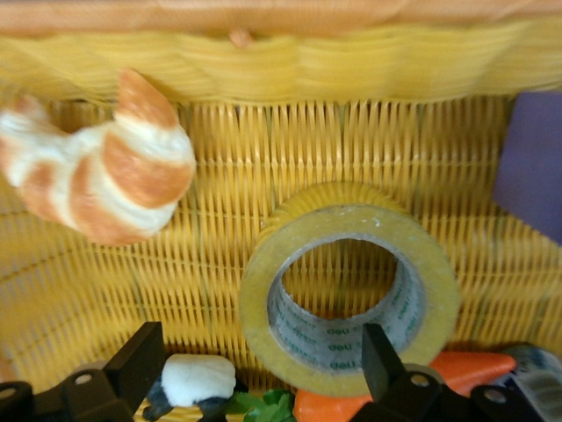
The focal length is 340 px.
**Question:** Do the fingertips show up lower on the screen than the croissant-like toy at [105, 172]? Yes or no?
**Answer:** Yes

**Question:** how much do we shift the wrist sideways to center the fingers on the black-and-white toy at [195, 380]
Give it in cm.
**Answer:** Left 4.8 cm

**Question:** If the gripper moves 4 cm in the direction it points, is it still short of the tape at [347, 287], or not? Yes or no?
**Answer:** Yes

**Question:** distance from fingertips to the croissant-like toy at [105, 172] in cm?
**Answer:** Approx. 11.0 cm

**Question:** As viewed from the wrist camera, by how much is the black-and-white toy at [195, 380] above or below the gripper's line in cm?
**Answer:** Down 5.1 cm

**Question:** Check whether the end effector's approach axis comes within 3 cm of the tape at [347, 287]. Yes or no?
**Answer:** No

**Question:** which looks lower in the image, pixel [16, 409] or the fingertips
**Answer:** Pixel [16, 409]

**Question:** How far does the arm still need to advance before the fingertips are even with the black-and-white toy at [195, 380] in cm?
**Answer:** Approx. 5.3 cm

